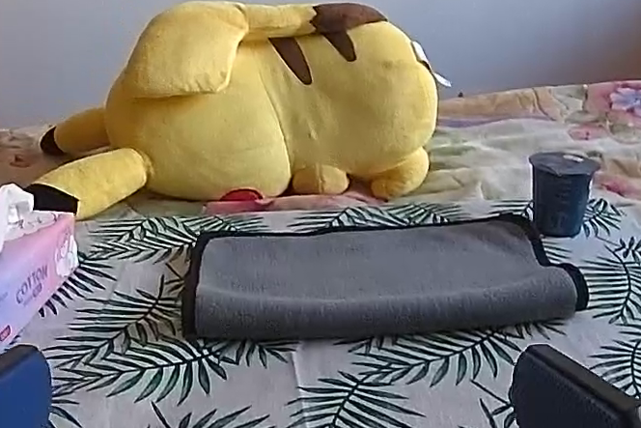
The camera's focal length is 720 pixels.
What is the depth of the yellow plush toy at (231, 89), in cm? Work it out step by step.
Actual size ≈ 21.2 cm
Opposite edges: (226, 2), (238, 190)
Size in pixels = sqrt((238 - 226)^2 + (190 - 2)^2) = 188 px
Distance = focal length * actual size / size in pixels = 720 * 21.2 / 188 = 81.2 cm
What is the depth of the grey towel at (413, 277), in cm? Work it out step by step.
Actual size ≈ 28.2 cm
Opposite edges: (186, 292), (572, 267)
Size in pixels = sqrt((572 - 186)^2 + (292 - 267)^2) = 387 px
Distance = focal length * actual size / size in pixels = 720 * 28.2 / 387 = 52.5 cm
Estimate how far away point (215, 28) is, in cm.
76.8
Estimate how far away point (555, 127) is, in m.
1.016
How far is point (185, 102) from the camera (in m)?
0.750
